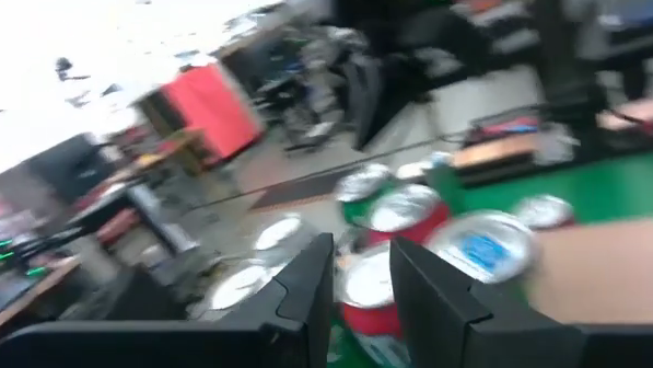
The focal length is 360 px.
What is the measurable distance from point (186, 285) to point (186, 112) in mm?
2614

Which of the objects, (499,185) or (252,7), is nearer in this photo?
(499,185)

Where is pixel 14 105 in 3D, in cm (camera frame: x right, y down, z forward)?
(-352.4, -88.4, 400.4)

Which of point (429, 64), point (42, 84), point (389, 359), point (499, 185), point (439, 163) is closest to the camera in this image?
point (389, 359)

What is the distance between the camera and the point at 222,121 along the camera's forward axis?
5.039m

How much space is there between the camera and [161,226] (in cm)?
331.4

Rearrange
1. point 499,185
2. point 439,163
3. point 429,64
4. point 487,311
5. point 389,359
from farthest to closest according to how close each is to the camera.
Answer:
point 499,185 → point 439,163 → point 429,64 → point 389,359 → point 487,311

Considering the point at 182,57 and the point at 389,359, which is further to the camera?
the point at 182,57

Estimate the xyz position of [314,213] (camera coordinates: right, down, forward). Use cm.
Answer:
(-10.2, 24.8, 303.2)

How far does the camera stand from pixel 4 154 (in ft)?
12.812

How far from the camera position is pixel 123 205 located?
10.174ft

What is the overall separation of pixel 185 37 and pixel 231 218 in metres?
2.691

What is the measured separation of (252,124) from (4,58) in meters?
2.859

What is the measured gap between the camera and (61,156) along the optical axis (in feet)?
8.843

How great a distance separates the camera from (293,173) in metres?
4.107

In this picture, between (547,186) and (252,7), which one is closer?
(547,186)

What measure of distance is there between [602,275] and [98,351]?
33.9 centimetres

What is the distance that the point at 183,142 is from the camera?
167.95 inches

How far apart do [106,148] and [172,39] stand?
2.348 metres

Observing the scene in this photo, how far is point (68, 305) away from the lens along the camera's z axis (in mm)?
2398

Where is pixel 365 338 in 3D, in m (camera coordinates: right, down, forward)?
(0.023, 0.089, 0.203)

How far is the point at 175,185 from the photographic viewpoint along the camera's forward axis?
14.032 ft

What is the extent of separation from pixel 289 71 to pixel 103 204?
8.501 feet
